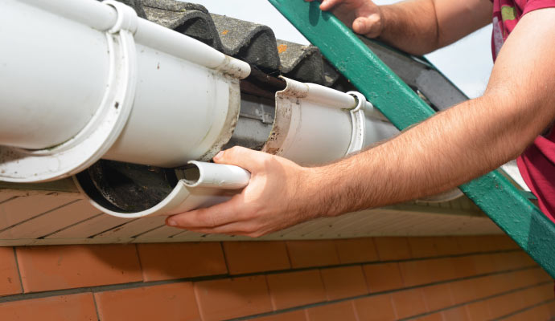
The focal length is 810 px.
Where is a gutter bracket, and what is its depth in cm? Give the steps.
Position in the image: (357, 123)
Endpoints: (355, 152), (359, 92)
Apparent size = √((359 - 355)² + (152 - 92)²) = 60 px
True size ≈ 10.0 cm
Depth = focal length · true size / apparent size = 810 · 10.0 / 60 = 135.0 cm
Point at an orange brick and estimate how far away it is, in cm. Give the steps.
Position in the image: (77, 266)
Endpoints: (19, 269), (138, 264)
Apparent size = √((138 - 19)² + (269 - 264)²) = 119 px
True size ≈ 19.0 cm
Depth = focal length · true size / apparent size = 810 · 19.0 / 119 = 129.3 cm
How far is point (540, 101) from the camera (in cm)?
115.8
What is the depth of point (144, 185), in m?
1.110
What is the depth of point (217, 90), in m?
1.062
